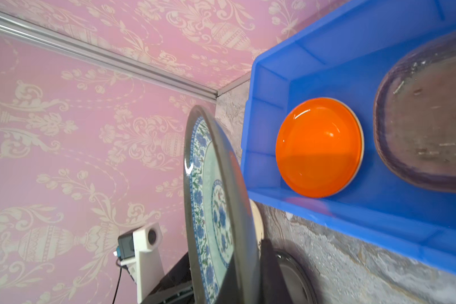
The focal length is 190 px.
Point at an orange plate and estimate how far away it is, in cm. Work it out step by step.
Position in the image: (319, 151)
Edge pixels: (275, 147), (363, 147)
Apparent size = 363 - 275 = 88 px
Actual size ≈ 15.1 cm
Distance = focal length * actual size / apparent size = 190 * 15.1 / 88 = 32.6 cm
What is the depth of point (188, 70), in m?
0.636
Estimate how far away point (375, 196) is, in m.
0.255
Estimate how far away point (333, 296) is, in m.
0.281
